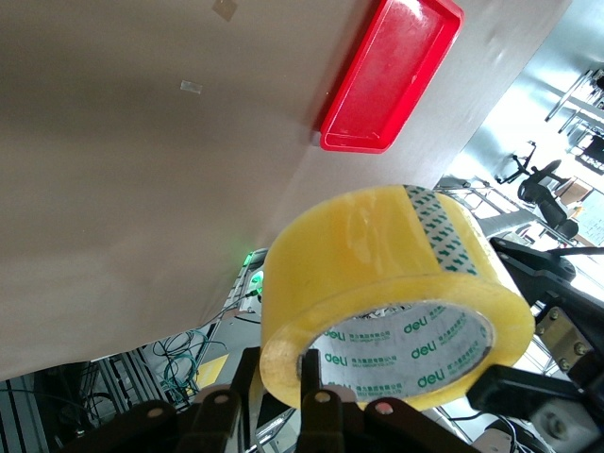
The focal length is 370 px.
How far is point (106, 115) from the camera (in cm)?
46.5
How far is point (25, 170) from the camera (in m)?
0.45
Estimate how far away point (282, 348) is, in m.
0.13
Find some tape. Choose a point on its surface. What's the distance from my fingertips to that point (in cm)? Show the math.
Where the fingertips would meet: at (282, 368), depth ~ 16.4 cm
Tape: at (384, 278), depth ~ 11.2 cm
Ahead = object depth - fingertip depth = 11.2 - 16.4 = -5.2 cm
Right of the fingertips ~ 3.5 cm
Down from the fingertips ~ -4.8 cm
Straight-line distance = sqrt(ahead**2 + right**2 + down**2) = sqrt((-5.2)**2 + 3.5**2 + (-4.8)**2) = 7.9 cm
